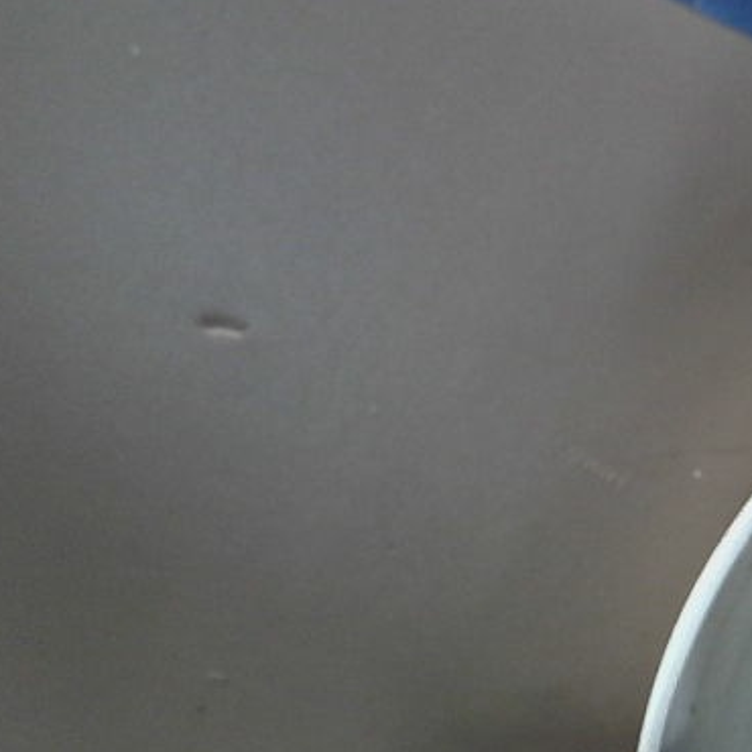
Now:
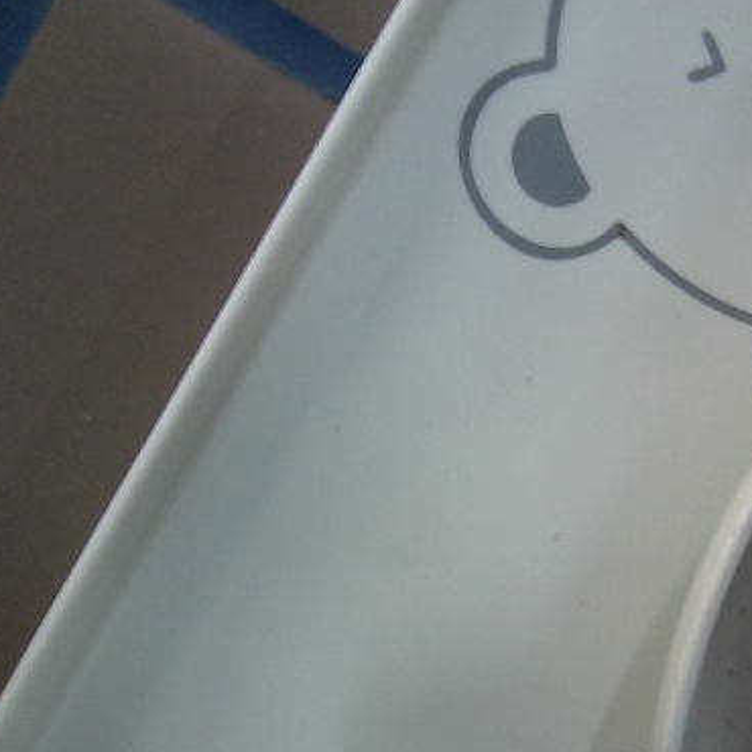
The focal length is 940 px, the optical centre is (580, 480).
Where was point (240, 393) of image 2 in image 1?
out of view
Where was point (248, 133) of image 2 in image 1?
out of view
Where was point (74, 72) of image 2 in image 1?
out of view
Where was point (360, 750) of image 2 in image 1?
out of view
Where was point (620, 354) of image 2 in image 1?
out of view
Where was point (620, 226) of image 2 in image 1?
out of view
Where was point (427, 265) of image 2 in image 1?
out of view
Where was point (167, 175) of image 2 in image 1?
out of view
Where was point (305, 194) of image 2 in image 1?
out of view
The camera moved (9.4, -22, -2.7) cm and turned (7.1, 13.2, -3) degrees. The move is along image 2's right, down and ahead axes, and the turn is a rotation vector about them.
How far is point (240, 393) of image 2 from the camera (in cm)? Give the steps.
In image 1: out of view, so can't triangulate
Depth ≈ 16.6 cm
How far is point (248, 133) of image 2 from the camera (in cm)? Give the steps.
In image 1: out of view, so can't triangulate
Depth ≈ 16.4 cm
